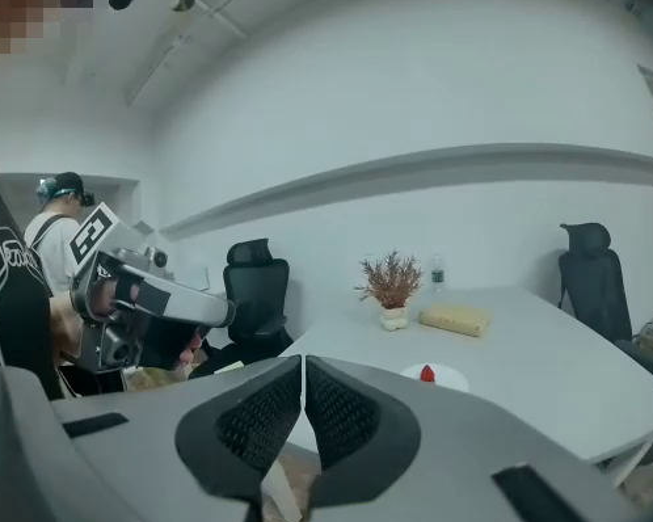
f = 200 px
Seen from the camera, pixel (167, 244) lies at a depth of 6.4 feet.
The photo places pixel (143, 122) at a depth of 5.2 feet.
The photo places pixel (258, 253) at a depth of 4.1 feet.
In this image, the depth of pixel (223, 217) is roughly 5.2 feet.
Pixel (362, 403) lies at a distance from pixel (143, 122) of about 10.9 feet.
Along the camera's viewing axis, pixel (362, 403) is 0.2 feet out.
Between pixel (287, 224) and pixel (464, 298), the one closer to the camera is pixel (464, 298).
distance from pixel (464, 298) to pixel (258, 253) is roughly 3.9 feet
